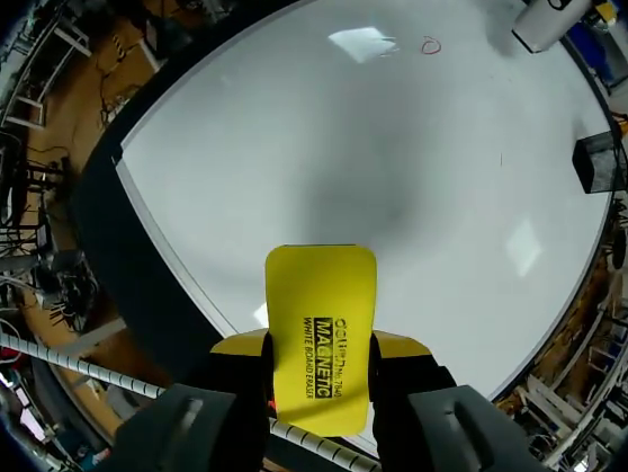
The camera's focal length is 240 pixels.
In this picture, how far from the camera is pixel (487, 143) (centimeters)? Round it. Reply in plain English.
Close to 19 cm.
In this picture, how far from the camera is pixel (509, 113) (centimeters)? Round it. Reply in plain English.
Close to 19 cm.
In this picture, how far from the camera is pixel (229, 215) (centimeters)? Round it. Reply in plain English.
Close to 21 cm.
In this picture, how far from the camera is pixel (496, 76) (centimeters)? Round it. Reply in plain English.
Close to 18 cm.
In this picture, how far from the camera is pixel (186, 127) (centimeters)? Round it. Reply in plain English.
Close to 21 cm.
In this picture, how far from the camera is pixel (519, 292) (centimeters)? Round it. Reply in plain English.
Close to 20 cm.
